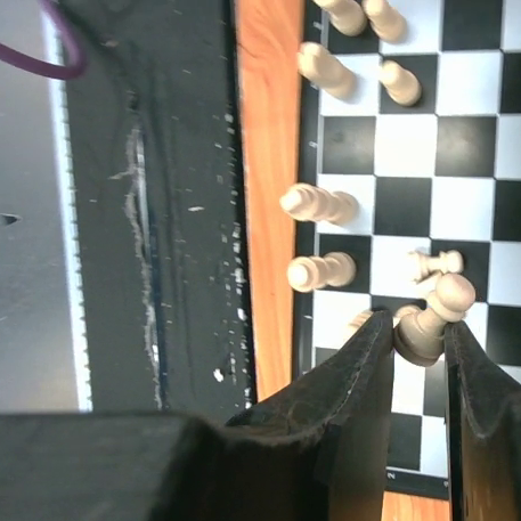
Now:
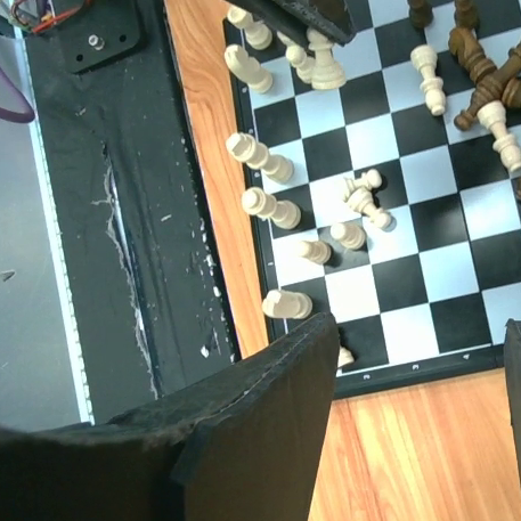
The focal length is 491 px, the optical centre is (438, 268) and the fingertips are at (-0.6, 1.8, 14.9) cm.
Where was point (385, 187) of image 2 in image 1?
[464, 273]
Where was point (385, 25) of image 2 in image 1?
[519, 53]
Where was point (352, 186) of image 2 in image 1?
[426, 268]
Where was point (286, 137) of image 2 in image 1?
[356, 167]
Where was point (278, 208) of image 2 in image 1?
[331, 270]
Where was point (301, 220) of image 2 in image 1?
[355, 280]
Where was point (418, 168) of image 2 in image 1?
[511, 262]
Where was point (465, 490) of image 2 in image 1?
out of view
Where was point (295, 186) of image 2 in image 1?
[356, 234]
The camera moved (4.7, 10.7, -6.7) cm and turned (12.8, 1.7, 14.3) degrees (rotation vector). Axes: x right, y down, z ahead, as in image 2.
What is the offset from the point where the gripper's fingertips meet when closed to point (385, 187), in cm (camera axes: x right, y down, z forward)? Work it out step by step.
Same point in image 1: (464, 273)
Lens distortion: small
Corrected for the turn = (464, 273) rotated by (-12.8, -1.7, -14.3) degrees = (464, 379)
Parallax in y = 379 − 187 = 192 px
Pixels from centre = 379 − 268 = 111 px
Depth = (focal length × move down − pixels from centre × move ahead) ÷ parallax = (491 × 10.7 − 111 × (-6.7)) ÷ 192 = (5253.7 − (-743.7)) ÷ 192 = 5997.4 ÷ 192 = 31.2 cm
Right of the camera = (x − centre x) × depth ÷ focal length = (385 − 438) × 31.2 ÷ 491 = -3.4 cm
Down from the camera = (y − centre y) × depth ÷ focal length = (187 − 268) × 31.2 ÷ 491 = -5.1 cm
Offset = (right, down, depth) − fingertips = (-3.4, -5.1, 31.2) − (-0.6, 1.8, 14.9) = (-2.8, -6.9, 16.3) cm
Would the fingertips close on that exact spot? no
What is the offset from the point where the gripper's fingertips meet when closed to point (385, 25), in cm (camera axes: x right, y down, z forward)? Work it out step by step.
Same point in image 1: (519, 53)
Lens distortion: small
Corrected for the turn = (519, 53) rotated by (-12.8, -1.7, -14.3) degrees = (461, 163)
Parallax in y = 163 − 25 = 138 px
Pixels from centre = 163 − 268 = -105 px
Depth = (focal length × move down − pixels from centre × move ahead) ÷ parallax = (491 × 10.7 − (-105) × (-6.7)) ÷ 138 = (5253.7 − 703.5) ÷ 138 = 4550.2 ÷ 138 = 33.0 cm
Right of the camera ≈ -3.6 cm
Down from the camera ≈ -16.5 cm
Offset = (right, down, depth) − fingertips = (-3.6, -16.5, 33.0) − (-0.6, 1.8, 14.9) = (-3.0, -18.3, 18.1) cm
Would the fingertips close on that exact spot? no
